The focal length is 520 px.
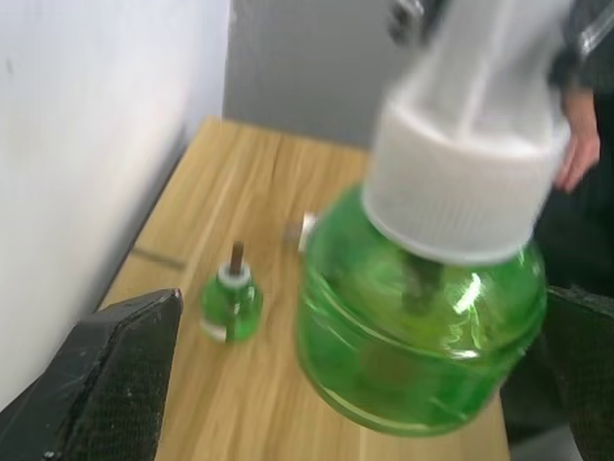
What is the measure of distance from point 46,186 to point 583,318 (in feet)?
0.99

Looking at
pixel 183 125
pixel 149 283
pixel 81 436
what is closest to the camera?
pixel 81 436

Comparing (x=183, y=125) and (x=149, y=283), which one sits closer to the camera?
(x=149, y=283)

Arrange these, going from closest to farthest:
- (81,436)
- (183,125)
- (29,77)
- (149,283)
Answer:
(81,436), (29,77), (149,283), (183,125)

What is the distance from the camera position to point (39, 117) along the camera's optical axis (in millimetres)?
288

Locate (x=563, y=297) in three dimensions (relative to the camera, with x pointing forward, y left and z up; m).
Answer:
(0.090, -0.046, -0.012)

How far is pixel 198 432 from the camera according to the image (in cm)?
30.6

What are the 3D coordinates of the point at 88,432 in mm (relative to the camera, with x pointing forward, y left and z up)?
(61, 26, -24)

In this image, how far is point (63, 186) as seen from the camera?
327 mm

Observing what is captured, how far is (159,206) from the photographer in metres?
0.46

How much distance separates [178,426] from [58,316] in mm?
114

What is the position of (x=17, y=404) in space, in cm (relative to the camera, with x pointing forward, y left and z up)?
(6.5, 3.7, -2.2)

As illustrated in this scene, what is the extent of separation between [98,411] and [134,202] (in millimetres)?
410

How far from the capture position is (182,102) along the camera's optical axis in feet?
1.82

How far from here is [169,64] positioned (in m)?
0.49

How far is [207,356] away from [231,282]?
0.06 metres

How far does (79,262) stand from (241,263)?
0.389 feet

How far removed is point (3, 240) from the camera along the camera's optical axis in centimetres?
27.2

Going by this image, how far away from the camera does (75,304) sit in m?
0.37

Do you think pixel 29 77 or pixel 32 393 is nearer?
pixel 32 393

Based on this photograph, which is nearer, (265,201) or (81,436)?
(81,436)

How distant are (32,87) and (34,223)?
76 millimetres

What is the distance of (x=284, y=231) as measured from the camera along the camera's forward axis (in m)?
0.45
